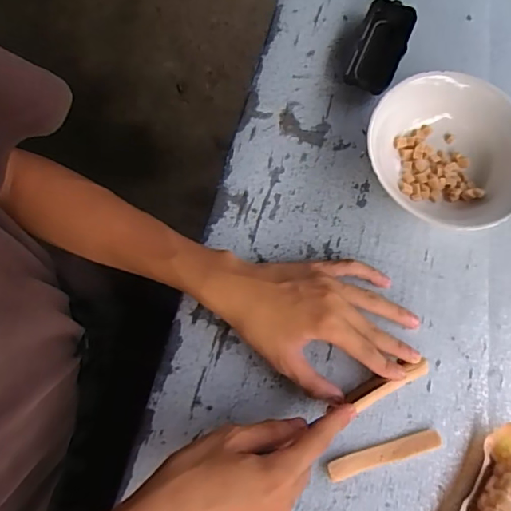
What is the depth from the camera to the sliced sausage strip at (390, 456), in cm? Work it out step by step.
Edges: (326, 473), (439, 435)
True size parallel to the image plane ~ 9.7 cm
Size in pixels = sqrt((439 - 326)**2 + (473 - 435)**2) = 119 px
Focal length ~ 490 px
Distance = focal length * true size / size in pixels = 490 * 9.7 / 119 = 39.9 cm
